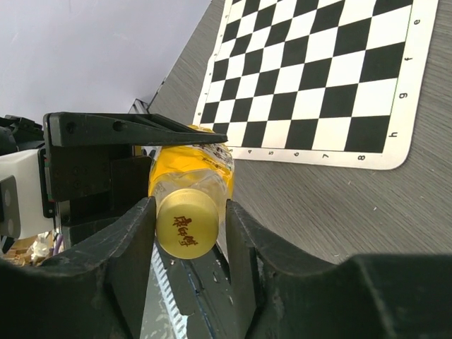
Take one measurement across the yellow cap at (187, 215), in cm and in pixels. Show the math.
Real size ≈ 3.3 cm
Edges: (187, 188), (187, 258)
Size in the image = 258 - 188 = 70 px
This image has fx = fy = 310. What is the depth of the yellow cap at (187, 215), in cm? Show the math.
Distance from the camera = focal length * real size / size in the image = 310 * 3.3 / 70 = 14.6 cm
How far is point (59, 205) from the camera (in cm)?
21.5
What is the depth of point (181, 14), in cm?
67.3
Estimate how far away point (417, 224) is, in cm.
24.4
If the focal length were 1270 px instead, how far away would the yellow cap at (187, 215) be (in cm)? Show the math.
Distance from the camera = focal length * real size / size in the image = 1270 * 3.3 / 70 = 59.9 cm
